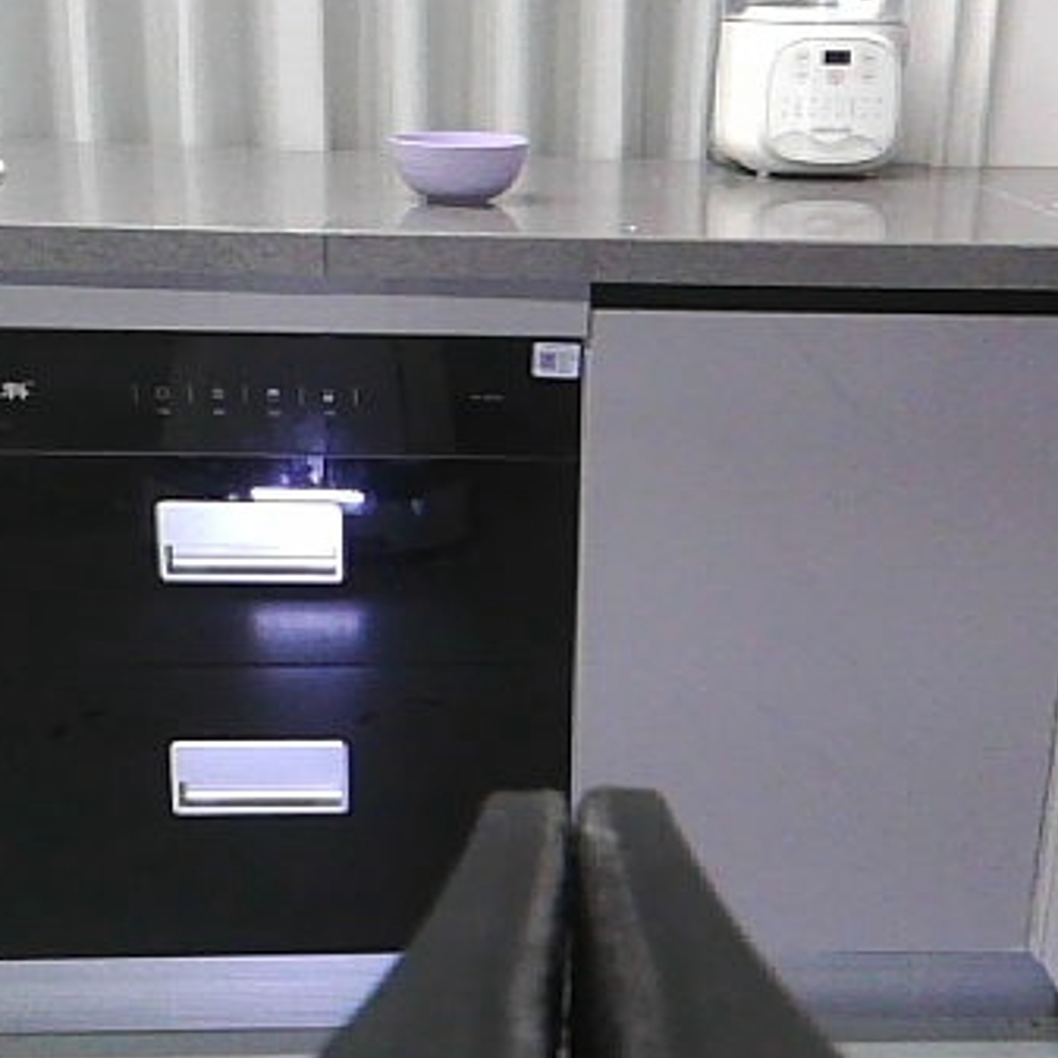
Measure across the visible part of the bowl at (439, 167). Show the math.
Real size ≈ 11.5 cm
Edges: (397, 167), (519, 167)
Apparent size = 519 − 397 = 122 px
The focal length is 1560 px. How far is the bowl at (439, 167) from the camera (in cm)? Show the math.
Distance = focal length × real size / apparent size = 1560 × 11.5 / 122 = 147.0 cm
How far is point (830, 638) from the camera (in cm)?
147.1
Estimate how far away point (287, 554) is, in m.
1.416
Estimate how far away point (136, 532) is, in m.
1.401
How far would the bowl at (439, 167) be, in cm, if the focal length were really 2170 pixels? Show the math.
Distance = focal length × real size / apparent size = 2170 × 11.5 / 122 = 204.5 cm
